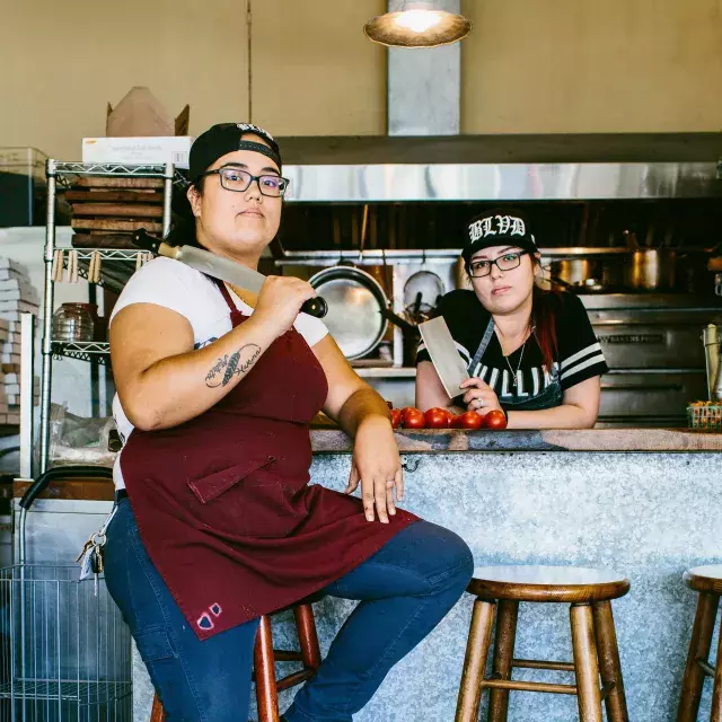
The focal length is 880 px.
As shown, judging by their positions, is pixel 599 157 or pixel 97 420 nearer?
pixel 97 420

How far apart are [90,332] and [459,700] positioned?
7.41ft

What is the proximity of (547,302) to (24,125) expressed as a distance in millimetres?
4140

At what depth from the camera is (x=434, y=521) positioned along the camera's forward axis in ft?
7.79

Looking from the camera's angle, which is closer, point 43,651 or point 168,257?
point 168,257

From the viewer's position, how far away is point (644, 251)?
493 cm

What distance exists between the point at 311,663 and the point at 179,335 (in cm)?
88

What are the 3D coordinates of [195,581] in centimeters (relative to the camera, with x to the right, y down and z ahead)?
(-29, 39, 156)

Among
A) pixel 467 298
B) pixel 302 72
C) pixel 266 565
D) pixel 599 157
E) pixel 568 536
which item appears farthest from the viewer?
pixel 302 72

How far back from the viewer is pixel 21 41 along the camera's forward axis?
581 cm

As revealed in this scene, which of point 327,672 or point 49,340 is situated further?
point 49,340

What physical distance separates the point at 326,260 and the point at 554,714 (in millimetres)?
3482

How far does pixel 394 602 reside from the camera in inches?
68.7

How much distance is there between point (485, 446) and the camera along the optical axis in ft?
7.37

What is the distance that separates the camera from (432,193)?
15.0ft

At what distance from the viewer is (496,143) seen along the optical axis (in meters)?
4.89

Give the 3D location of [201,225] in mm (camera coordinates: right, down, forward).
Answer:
(-349, -297, 1921)

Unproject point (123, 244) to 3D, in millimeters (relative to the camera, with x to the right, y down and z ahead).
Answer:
(-943, -464, 3488)

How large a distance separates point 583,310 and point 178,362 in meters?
1.89

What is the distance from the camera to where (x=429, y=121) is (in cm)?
532

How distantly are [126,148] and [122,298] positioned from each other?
202cm

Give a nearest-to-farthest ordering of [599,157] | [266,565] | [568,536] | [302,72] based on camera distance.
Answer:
[266,565] < [568,536] < [599,157] < [302,72]

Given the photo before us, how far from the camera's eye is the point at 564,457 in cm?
237
